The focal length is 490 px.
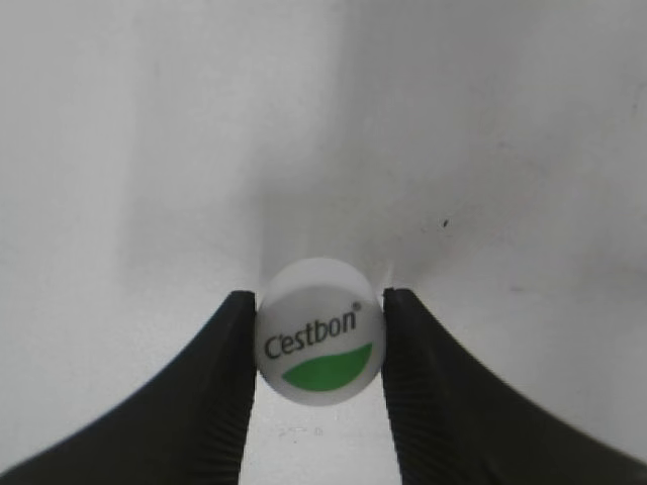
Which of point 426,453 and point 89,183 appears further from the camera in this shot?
point 89,183

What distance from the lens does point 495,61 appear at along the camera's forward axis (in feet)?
0.37

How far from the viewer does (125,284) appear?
0.13 m

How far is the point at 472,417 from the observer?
6.9cm

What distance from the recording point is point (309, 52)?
0.381 ft

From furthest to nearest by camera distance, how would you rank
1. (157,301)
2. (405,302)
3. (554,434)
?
(157,301)
(405,302)
(554,434)

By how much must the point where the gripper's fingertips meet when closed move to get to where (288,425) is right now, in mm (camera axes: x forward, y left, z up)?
(17, 9, -31)

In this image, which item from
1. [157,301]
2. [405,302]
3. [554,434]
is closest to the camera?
[554,434]

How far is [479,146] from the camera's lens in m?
0.12

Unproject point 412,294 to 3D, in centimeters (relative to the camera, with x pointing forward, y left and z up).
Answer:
(11.3, -2.0, -1.6)

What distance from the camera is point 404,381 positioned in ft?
0.32

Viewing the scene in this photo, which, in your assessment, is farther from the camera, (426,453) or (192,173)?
(192,173)

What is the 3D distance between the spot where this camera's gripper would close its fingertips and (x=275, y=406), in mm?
33

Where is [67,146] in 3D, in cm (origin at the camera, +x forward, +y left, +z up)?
(12.6, 6.5, 2.0)

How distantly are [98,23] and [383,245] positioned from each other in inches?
3.41

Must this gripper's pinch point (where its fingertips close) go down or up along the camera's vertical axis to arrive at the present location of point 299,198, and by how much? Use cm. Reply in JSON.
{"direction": "up", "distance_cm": 3.2}

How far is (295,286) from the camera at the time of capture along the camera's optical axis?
0.11 m

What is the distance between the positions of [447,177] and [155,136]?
0.237ft

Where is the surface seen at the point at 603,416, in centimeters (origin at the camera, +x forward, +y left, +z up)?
(13.1, -7.2, -5.0)

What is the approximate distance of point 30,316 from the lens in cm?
13.7

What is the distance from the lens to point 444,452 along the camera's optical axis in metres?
0.07

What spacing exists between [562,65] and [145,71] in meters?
0.10

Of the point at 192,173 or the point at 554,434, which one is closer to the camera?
the point at 554,434

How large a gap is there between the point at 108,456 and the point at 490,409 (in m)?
0.05

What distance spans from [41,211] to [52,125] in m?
0.02

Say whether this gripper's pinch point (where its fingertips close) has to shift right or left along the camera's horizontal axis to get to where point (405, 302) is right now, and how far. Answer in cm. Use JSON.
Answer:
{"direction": "right", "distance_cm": 1.9}
